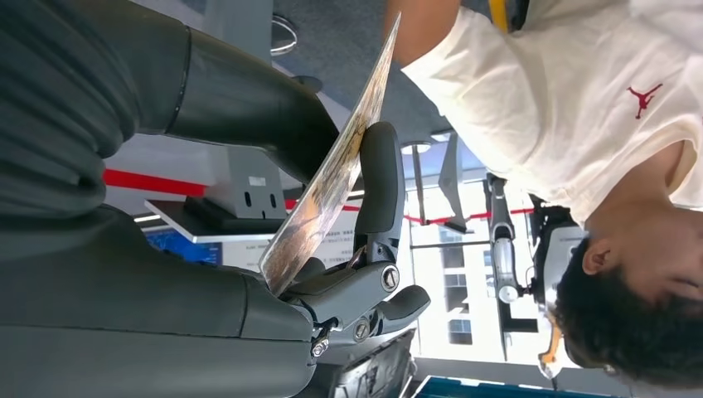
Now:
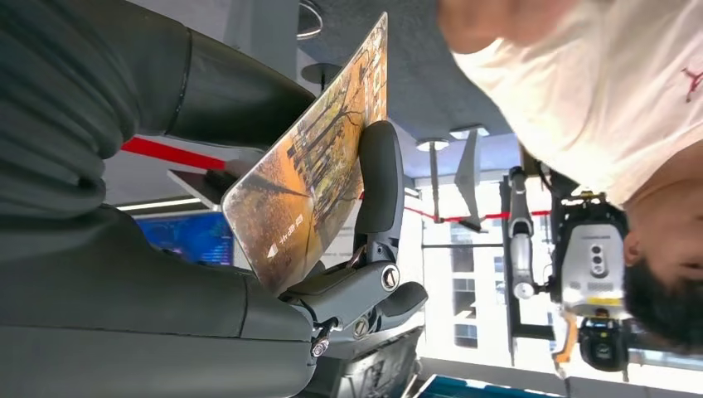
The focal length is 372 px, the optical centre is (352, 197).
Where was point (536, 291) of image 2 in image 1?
[520, 293]
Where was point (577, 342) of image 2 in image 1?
[561, 342]
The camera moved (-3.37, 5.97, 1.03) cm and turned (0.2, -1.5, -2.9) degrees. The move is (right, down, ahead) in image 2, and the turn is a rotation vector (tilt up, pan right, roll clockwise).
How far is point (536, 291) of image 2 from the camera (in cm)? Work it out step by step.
Match in image 1: (520, 293)
Lens distortion: small
Without the rotation = (520, 293) rotated by (-0.2, 1.5, 2.9) degrees = (527, 304)
Parallax in y = 304 - 291 = 13 px
Pixels from centre = 304 - 197 = 107 px
Depth = (focal length * move down - pixels from centre * move ahead) / parallax = (372 * 5.97 - 107 * 1.03) / 13 = (2220.84 - 110.21) / 13 = 2110.63 / 13 = 162.4 cm
